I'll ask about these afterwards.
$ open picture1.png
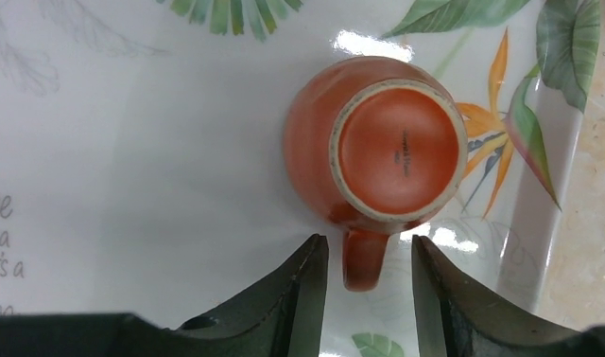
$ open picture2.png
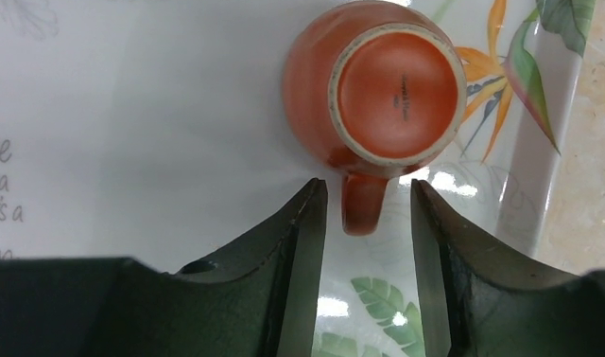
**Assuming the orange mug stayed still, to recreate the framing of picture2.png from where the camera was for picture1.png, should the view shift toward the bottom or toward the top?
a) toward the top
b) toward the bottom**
b) toward the bottom

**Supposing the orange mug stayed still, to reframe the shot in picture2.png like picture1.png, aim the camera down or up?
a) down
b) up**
b) up

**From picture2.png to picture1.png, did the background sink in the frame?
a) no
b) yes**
b) yes

